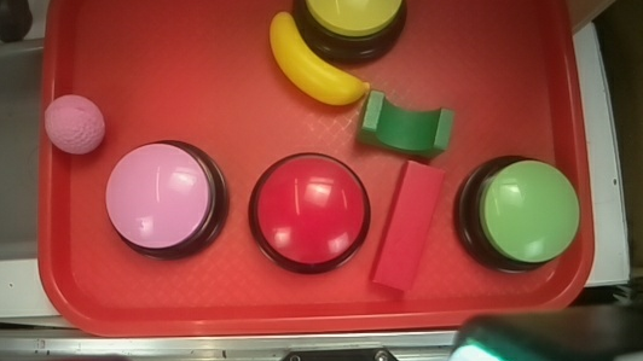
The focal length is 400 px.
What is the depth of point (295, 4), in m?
0.287
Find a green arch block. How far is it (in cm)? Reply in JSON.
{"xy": [406, 124], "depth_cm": 28.8}
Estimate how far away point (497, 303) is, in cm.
28.8
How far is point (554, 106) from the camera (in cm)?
29.9
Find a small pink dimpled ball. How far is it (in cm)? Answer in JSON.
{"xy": [74, 124], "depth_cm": 26.7}
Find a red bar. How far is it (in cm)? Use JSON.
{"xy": [409, 222], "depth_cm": 28.5}
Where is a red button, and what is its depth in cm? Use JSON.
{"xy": [308, 207], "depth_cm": 26.8}
